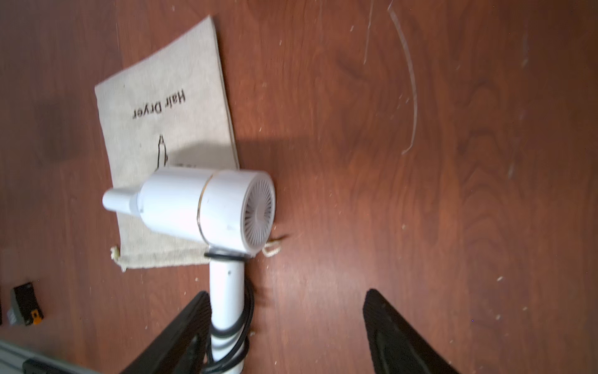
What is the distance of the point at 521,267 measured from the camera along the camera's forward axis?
0.511 ft

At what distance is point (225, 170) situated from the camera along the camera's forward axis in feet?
0.622

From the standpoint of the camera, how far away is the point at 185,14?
24.2 centimetres

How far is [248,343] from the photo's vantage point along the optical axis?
22.4 centimetres

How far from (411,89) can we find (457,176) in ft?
0.243

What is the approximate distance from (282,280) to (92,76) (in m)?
0.373

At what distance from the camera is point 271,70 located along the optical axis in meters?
0.211

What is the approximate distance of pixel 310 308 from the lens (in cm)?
21.2

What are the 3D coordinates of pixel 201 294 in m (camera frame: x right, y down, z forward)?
(-0.039, 0.045, 0.091)

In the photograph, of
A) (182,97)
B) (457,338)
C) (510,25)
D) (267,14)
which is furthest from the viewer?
(182,97)

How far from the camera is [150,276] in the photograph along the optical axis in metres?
0.284

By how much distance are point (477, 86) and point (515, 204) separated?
87mm

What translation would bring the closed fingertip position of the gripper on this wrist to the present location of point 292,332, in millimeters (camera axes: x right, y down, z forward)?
(2, 94, 125)

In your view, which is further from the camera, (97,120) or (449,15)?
(97,120)

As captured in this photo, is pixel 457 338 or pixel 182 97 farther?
pixel 182 97

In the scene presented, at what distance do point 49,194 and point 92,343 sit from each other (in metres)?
0.239

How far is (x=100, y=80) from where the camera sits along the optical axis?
29.5cm

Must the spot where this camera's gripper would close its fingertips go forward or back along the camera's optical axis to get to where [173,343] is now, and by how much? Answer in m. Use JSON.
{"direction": "back", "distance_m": 0.024}

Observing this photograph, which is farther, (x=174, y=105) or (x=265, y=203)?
(x=174, y=105)

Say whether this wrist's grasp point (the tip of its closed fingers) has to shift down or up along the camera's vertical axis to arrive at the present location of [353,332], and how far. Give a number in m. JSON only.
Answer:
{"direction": "down", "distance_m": 0.081}

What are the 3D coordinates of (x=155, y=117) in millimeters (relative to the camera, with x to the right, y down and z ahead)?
(-168, -78, 263)

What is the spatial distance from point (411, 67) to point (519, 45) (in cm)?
6.8

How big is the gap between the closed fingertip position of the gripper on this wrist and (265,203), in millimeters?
103

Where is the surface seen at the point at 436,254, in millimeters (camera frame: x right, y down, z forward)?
(121, 54, 173)

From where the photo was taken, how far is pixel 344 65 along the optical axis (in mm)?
188

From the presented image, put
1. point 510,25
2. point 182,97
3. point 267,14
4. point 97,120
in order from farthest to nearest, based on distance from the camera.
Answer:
point 97,120
point 182,97
point 267,14
point 510,25

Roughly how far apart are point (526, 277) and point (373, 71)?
7.40 inches
